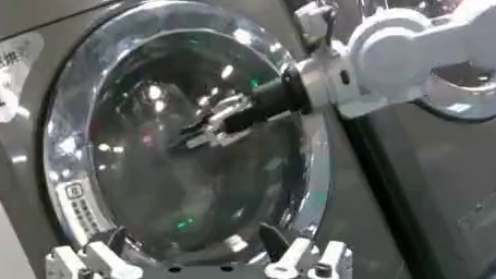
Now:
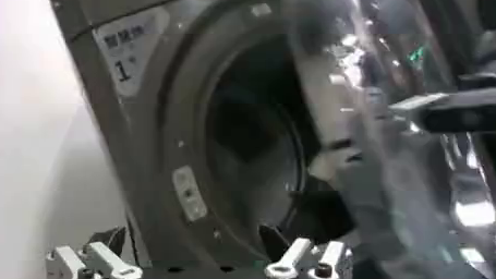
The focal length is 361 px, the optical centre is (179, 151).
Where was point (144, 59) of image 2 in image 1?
[19, 84]
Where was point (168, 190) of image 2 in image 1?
[51, 212]
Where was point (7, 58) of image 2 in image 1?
out of view
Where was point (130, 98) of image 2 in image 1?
[6, 124]
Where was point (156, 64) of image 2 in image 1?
[32, 89]
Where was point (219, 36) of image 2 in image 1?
[96, 59]
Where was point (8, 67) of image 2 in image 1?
out of view
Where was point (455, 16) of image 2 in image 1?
hidden
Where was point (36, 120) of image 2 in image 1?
out of view
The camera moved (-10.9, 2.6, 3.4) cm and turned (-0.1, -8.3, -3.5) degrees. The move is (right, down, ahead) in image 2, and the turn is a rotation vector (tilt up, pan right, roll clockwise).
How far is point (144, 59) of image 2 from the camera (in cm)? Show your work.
Same point in image 1: (19, 84)
Lens distortion: small
Without the rotation = (19, 84) rotated by (0.1, 8.3, 3.5) degrees = (82, 79)
Parallax in x = 82 - 144 = -62 px
Pixels from centre = 82 - 179 = -97 px
Depth = (focal length * move right - pixels from centre * move ahead) / parallax = (361 * (-10.9) - (-97) * 3.4) / (-62) = (-3934.9 - (-329.8)) / (-62) = -3605.1 / (-62) = 58.1 cm
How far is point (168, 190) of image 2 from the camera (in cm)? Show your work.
Same point in image 1: (51, 212)
Lens distortion: small
Without the rotation = (51, 212) rotated by (0.1, 8.3, 3.5) degrees = (104, 203)
Parallax in x = 104 - 168 = -64 px
Pixels from centre = 104 - 179 = -75 px
Depth = (focal length * move right - pixels from centre * move ahead) / parallax = (361 * (-10.9) - (-75) * 3.4) / (-64) = (-3934.9 - (-255)) / (-64) = -3679.9 / (-64) = 57.5 cm
